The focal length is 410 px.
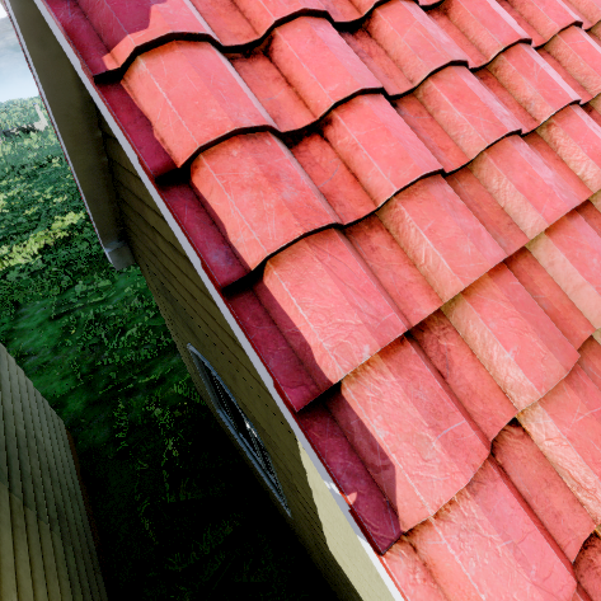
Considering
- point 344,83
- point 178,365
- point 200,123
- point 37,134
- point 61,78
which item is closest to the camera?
point 200,123

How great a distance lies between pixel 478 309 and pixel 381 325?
413 mm

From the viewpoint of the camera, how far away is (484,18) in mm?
1906

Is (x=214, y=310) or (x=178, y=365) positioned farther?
(x=178, y=365)

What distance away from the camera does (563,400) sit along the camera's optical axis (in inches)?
53.9

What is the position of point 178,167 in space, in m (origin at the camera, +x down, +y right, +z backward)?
(-0.43, -0.39, -1.29)

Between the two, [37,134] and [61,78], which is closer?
[61,78]

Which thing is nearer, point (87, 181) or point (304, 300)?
point (304, 300)

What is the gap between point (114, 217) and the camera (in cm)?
508

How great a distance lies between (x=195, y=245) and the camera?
1.26 m

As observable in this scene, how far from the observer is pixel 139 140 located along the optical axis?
131 cm

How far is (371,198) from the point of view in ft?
4.79

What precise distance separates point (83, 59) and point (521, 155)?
1716 millimetres

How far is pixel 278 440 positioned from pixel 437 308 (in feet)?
7.28

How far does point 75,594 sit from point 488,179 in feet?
17.5

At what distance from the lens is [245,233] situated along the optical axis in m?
1.25

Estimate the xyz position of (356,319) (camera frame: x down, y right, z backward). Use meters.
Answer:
(0.05, 0.17, -1.22)

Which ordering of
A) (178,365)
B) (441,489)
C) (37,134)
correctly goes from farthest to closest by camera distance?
1. (37,134)
2. (178,365)
3. (441,489)

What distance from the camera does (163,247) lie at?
358cm

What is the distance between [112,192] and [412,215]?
13.2 feet

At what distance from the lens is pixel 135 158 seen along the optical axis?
4.60 ft

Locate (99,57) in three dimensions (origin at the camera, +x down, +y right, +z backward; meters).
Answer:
(-0.82, -0.67, -1.34)

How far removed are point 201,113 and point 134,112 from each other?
0.76 feet
